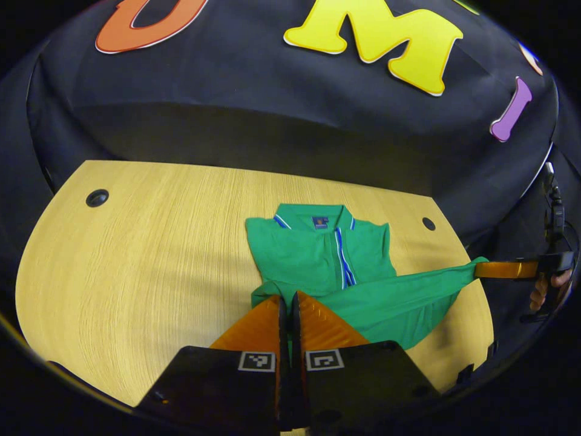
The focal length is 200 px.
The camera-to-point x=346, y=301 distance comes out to 16.3 centimetres.
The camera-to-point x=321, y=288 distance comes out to 19.8 centimetres.
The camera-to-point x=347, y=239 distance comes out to 24.5 centimetres.
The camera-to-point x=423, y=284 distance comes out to 18.1 centimetres.
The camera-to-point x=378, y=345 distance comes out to 5.5 centimetres.
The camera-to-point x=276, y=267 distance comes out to 20.9 centimetres.
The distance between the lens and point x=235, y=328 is 8.1 centimetres.
